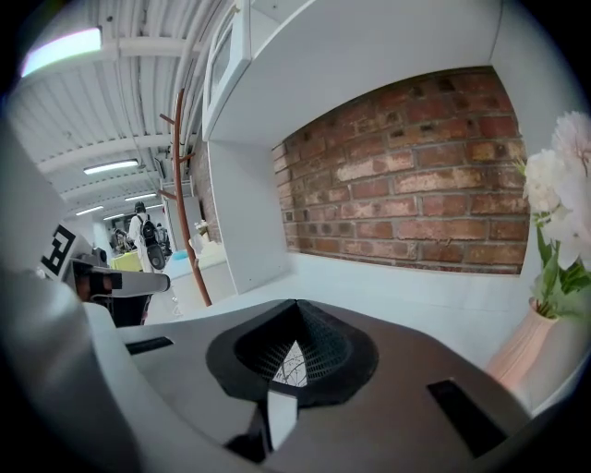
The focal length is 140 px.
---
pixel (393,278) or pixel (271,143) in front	pixel (393,278)
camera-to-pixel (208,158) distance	36.4 centimetres
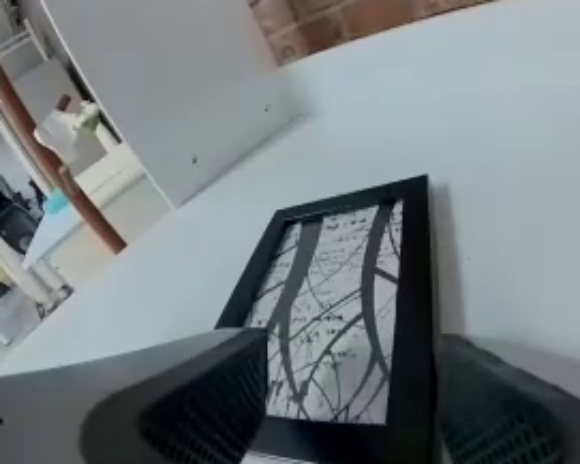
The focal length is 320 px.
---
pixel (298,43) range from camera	48.0 centimetres
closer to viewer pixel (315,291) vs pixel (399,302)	pixel (399,302)
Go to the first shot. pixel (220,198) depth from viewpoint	39.0 centimetres
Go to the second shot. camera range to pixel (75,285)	86.9 centimetres
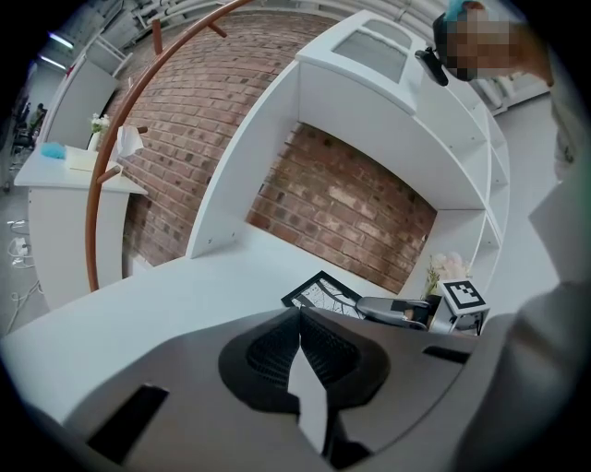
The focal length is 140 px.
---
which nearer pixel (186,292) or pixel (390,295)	pixel (186,292)
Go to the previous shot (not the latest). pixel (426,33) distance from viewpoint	25.1 centimetres
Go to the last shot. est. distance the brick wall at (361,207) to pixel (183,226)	79.6 centimetres
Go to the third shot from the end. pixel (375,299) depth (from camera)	31.2 centimetres
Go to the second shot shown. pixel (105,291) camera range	32.6 centimetres
